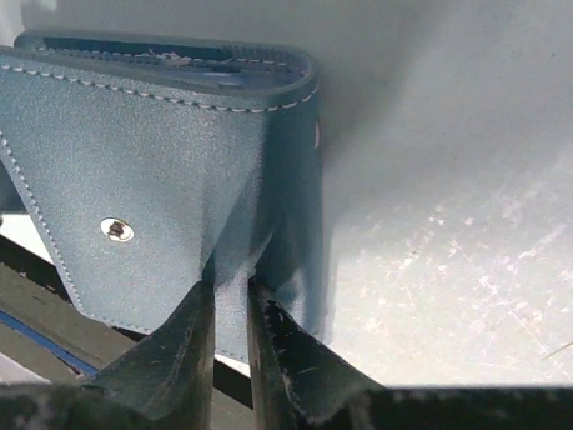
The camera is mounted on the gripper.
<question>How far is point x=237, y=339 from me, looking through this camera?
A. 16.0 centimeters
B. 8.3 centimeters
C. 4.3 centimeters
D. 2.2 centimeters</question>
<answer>A</answer>
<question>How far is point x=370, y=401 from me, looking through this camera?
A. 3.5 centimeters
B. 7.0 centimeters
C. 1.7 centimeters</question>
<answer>A</answer>
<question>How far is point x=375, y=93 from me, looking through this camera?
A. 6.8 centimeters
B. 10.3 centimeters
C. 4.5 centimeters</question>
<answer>B</answer>
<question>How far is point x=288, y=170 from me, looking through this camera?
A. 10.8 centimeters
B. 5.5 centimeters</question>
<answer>A</answer>
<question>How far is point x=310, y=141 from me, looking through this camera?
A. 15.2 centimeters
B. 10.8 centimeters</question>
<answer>B</answer>
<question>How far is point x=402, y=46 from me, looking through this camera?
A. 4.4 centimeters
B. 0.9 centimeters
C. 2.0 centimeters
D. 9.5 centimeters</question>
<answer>D</answer>
